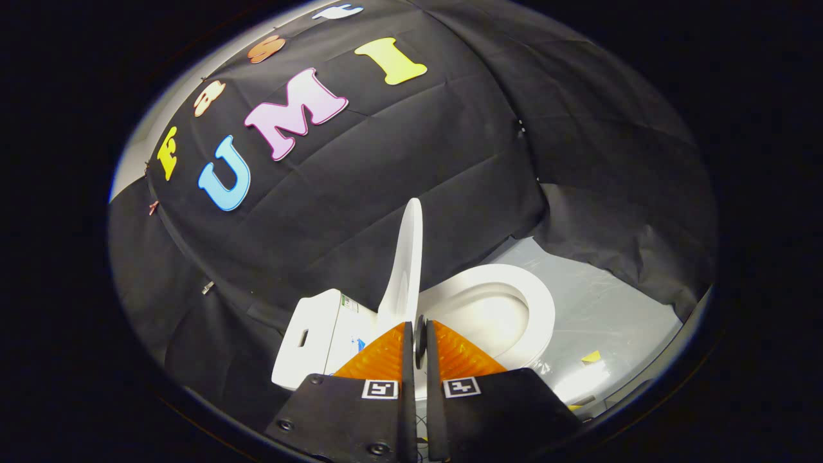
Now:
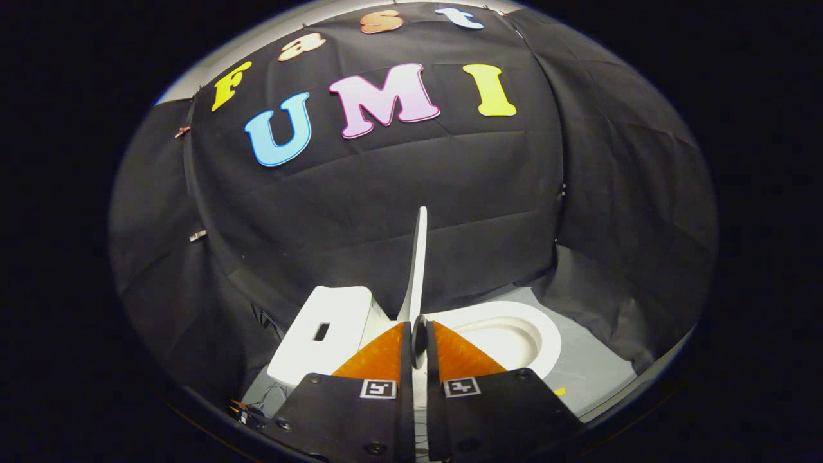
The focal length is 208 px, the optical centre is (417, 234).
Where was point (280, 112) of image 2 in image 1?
[217, 161]
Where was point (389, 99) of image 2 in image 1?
[297, 110]
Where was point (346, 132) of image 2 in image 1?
[275, 156]
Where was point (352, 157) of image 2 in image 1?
[290, 175]
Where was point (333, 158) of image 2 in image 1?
[276, 182]
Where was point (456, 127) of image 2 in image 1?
[369, 107]
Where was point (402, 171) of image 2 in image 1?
[337, 168]
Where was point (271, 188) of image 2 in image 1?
[242, 227]
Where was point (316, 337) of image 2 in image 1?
[301, 343]
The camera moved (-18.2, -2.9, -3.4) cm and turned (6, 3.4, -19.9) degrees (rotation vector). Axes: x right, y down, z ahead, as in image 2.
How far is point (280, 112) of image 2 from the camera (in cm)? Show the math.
Match in image 1: (217, 161)
Lens distortion: too large to triangulate
Depth by eye ≈ 55.5 cm
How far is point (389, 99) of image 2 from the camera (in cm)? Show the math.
Match in image 1: (297, 110)
Lens distortion: too large to triangulate
Depth by eye ≈ 60.2 cm
